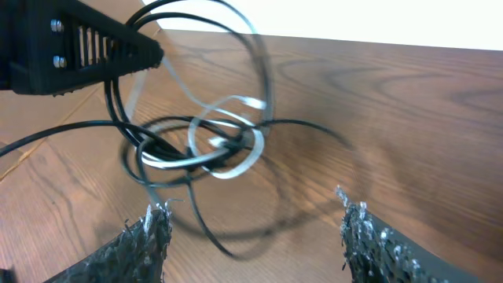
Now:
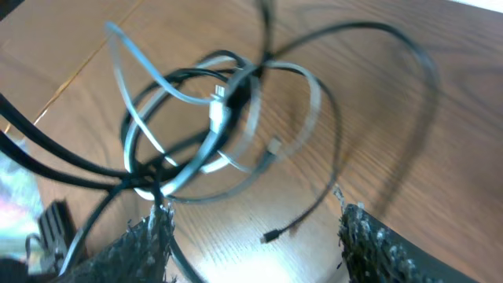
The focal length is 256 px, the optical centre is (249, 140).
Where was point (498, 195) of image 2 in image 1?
[427, 160]
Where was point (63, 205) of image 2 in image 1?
[9, 271]
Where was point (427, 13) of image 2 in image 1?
[344, 50]
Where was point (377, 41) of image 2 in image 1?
[313, 72]
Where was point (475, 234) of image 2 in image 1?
[419, 195]
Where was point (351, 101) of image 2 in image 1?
[301, 116]
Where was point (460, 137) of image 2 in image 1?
[389, 125]
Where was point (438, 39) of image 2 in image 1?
[356, 65]
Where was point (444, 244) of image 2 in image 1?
[399, 209]
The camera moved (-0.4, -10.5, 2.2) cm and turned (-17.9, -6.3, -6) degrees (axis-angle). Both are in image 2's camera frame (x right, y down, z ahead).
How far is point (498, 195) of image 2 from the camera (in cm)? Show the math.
Match in image 1: (427, 160)
Lens distortion: small
Without the rotation = (427, 160) rotated by (17.9, 6.3, 6) degrees = (476, 100)
Parallax in y = 100 − 195 = -95 px
Pixels from centre = 100 − 140 = -40 px
Depth = (focal length × move down − pixels from centre × move ahead) ÷ parallax = (256 × (-10.5) − (-40) × 2.2) ÷ (-95) = (-2688 − (-88)) ÷ (-95) = -2600 ÷ (-95) = 27.4 cm
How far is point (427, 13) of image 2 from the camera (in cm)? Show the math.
Match in image 1: (344, 50)
Lens distortion: small
Without the rotation = (344, 50) rotated by (17.9, 6.3, 6) degrees = (415, -48)
Parallax in y = -48 − 13 = -61 px
Pixels from centre = -48 − 140 = -188 px
Depth = (focal length × move down − pixels from centre × move ahead) ÷ parallax = (256 × (-10.5) − (-188) × 2.2) ÷ (-61) = (-2688 − (-413.6)) ÷ (-61) = -2274.4 ÷ (-61) = 37.3 cm
